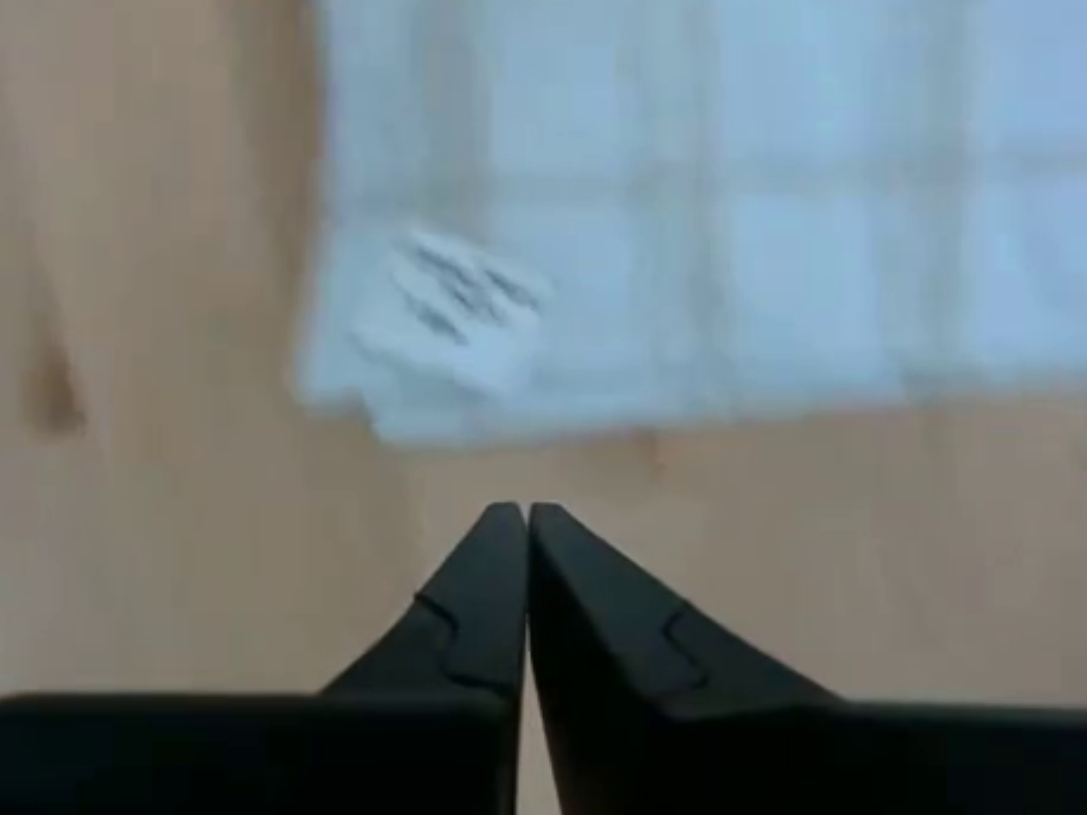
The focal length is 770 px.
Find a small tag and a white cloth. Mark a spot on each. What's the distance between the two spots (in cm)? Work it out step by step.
Small tag: pixel (451, 316), depth ≈ 22.0 cm
White cloth: pixel (841, 178), depth ≈ 20.8 cm
Offset in the image plane ≈ 11.3 cm
Depth offset = 22.0 − 20.8 = 1.2 cm
Distance = √(offset in the image plane² + depth offset²) = √(11.3² + 1.2²) = 11.4 cm
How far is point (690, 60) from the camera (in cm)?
20.5
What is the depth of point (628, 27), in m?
0.204
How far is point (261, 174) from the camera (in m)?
0.218
